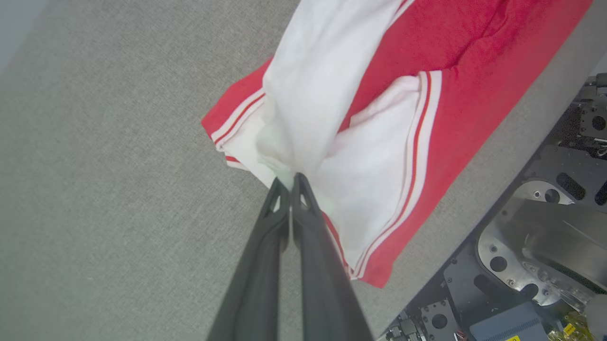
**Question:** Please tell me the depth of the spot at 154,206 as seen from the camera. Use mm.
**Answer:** ~204 mm.

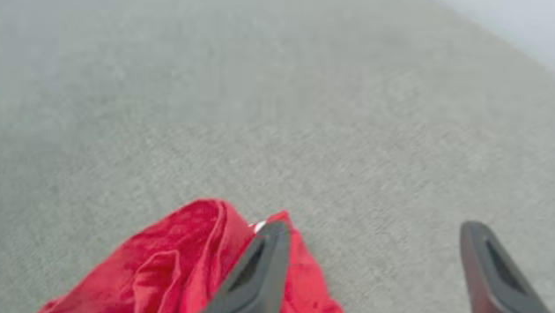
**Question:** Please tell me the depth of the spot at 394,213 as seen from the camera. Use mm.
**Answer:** ~258 mm.

